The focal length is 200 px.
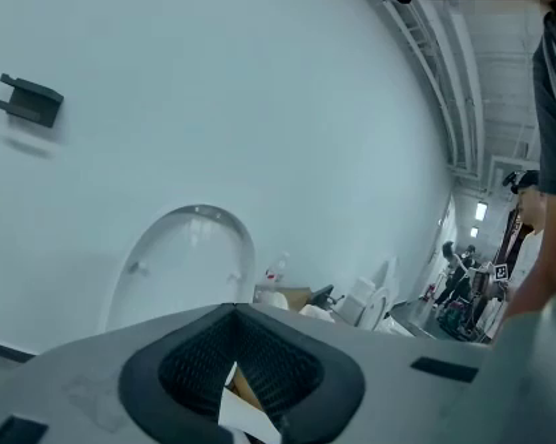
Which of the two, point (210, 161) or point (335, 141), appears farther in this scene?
point (335, 141)

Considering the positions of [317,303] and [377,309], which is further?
[377,309]

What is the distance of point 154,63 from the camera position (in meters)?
0.400

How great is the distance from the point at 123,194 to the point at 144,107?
0.271m

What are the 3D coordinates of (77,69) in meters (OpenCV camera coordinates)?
(-0.510, -0.411, 0.275)

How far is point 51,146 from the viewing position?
0.300 m

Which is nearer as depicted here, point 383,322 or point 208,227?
point 208,227

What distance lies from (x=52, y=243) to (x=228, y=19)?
0.943 metres

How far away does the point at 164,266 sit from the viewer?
1.261 ft

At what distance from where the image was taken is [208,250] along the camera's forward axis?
1.511 feet

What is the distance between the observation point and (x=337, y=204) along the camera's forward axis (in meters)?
1.087

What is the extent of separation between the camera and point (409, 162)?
1.580m

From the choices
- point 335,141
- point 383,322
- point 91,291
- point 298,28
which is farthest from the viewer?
point 383,322

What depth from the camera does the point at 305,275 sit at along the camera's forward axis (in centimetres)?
111.5

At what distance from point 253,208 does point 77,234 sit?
2.028 ft

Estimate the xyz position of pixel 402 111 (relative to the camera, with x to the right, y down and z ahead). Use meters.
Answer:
(0.958, -0.786, 1.311)

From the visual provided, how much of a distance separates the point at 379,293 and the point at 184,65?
141.2cm

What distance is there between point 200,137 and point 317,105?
542 mm

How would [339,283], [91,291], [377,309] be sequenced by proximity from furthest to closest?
[339,283] > [377,309] > [91,291]

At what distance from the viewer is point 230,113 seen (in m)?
0.595

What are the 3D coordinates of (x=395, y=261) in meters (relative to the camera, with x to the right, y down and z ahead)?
(1.110, 0.372, 1.838)

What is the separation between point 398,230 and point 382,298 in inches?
34.40

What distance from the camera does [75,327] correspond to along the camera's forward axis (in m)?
0.475
